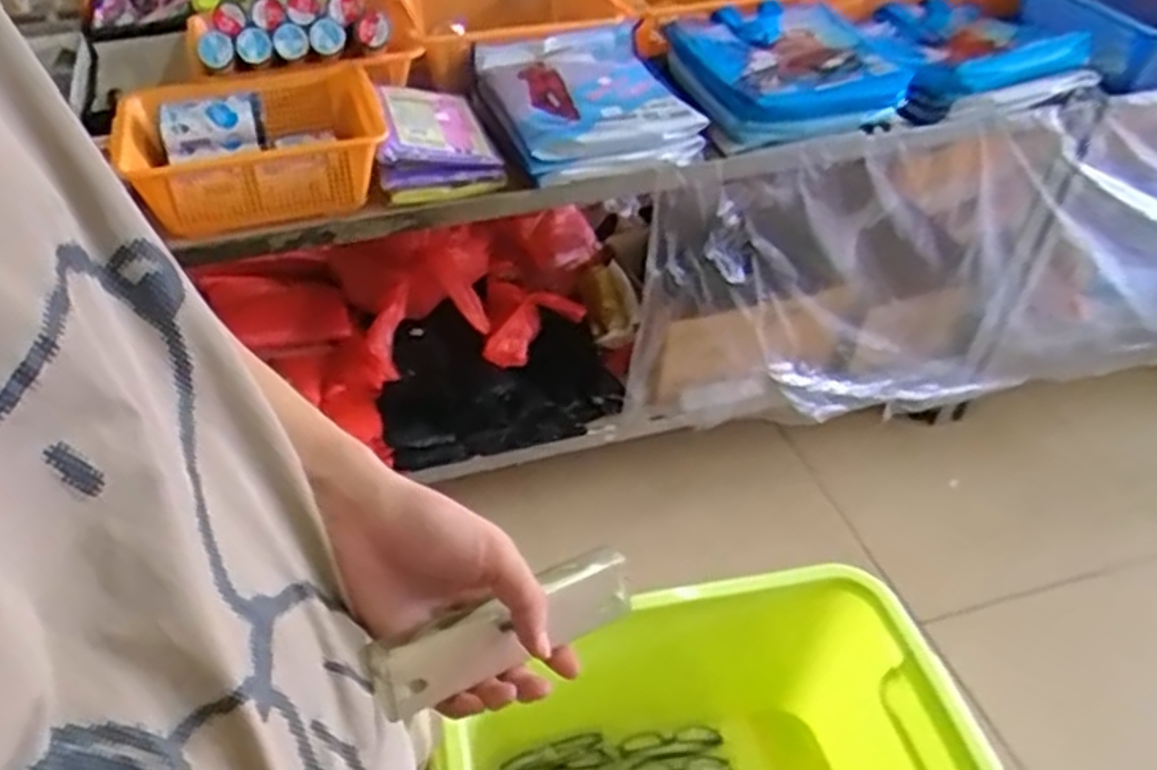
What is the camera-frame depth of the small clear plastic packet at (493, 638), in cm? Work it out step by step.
Opposite edges: (373, 689), (626, 582)
Real span across the line of sight ~ 14.5 cm
Apparent span = sqrt((626 - 373)**2 + (689 - 582)**2) = 275 px
Focal length ~ 890 px
Distance from the camera = focal length * real span / apparent span = 890 * 14.5 / 275 = 46.9 cm
